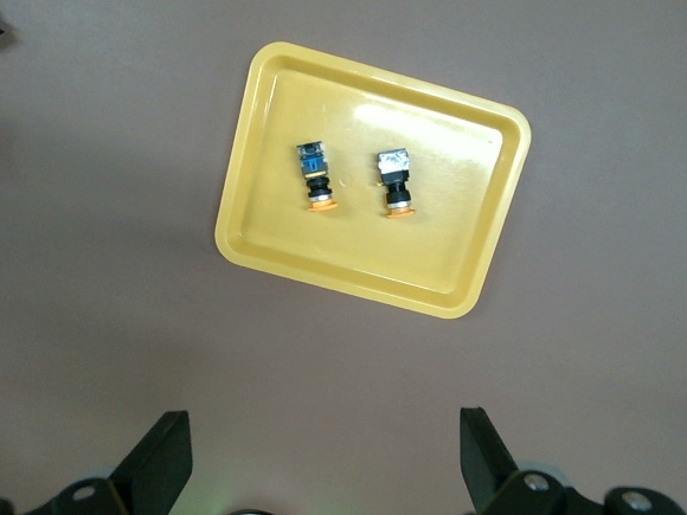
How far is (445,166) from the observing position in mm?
555

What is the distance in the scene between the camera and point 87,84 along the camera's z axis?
552 millimetres

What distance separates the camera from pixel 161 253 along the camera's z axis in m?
0.594

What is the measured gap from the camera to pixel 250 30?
53.1cm

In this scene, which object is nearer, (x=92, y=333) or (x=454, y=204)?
(x=454, y=204)

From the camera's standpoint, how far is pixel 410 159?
0.555 metres

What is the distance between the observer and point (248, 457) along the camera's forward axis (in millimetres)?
654

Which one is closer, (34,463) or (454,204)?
(454,204)

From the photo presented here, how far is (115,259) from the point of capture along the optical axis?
599 millimetres

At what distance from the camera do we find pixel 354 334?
0.607 metres

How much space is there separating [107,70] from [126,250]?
0.722 feet

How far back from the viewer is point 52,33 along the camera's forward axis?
0.541 metres

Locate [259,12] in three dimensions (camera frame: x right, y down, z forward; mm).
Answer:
(-97, -285, 526)

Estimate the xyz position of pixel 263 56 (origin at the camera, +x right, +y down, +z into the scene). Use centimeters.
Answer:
(-8.9, -22.5, 50.9)

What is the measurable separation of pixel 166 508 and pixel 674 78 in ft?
2.139

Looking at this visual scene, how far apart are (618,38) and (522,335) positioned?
37.6 cm

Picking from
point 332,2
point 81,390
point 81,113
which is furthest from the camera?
point 81,390

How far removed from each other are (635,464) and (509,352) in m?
0.253

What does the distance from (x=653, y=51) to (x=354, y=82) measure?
35.0 centimetres

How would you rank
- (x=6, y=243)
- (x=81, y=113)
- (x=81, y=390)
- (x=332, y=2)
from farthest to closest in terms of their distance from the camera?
(x=81, y=390), (x=6, y=243), (x=81, y=113), (x=332, y=2)

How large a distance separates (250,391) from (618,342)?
1.630 feet

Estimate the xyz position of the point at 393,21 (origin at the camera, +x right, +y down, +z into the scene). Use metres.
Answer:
(0.058, -0.273, 0.522)

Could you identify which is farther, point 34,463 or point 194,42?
point 34,463
